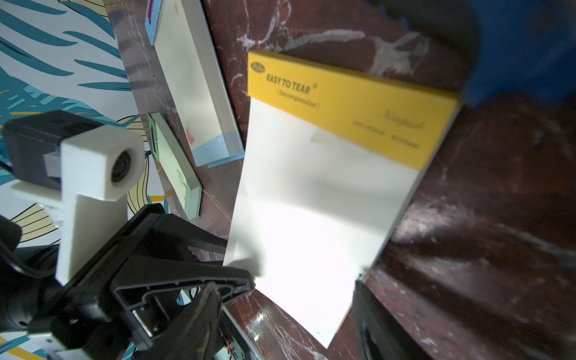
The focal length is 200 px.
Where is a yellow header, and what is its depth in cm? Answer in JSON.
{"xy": [393, 116], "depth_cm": 7.0}
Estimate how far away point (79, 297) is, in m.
0.11
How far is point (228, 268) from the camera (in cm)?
13.9
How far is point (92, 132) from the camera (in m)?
0.10
